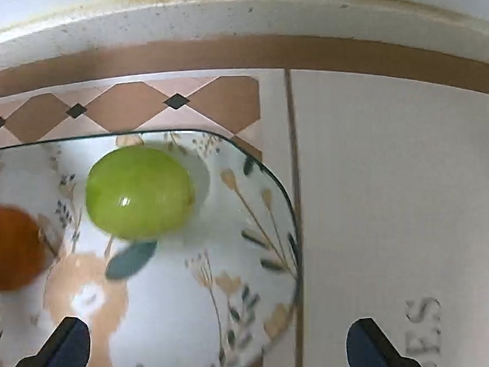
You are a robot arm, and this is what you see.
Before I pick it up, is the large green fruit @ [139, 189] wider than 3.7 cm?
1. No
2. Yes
2.
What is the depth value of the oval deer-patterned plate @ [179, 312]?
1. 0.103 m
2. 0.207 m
2.
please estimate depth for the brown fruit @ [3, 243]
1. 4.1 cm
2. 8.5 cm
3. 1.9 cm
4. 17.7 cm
4.
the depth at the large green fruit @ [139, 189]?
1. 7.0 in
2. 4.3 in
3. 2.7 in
1.
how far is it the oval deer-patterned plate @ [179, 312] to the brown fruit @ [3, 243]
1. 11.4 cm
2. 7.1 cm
1.
